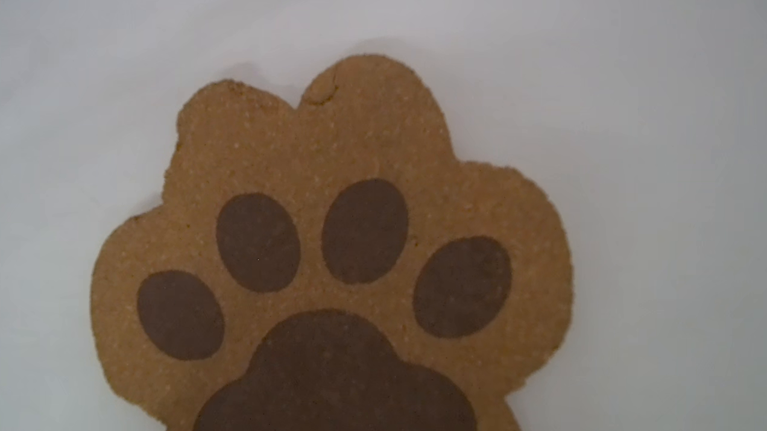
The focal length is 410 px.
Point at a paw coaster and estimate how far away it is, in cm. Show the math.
Location: (334, 289)
Edge pixels: (92, 333), (570, 318)
Size in pixels = √((570 − 92)² + (333 − 318)²) = 478 px
Actual size ≈ 11.8 cm
Depth = focal length × actual size ÷ size in pixels = 410 × 11.8 ÷ 478 = 10.1 cm
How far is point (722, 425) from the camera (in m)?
0.091
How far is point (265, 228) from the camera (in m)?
0.101
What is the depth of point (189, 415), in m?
0.103
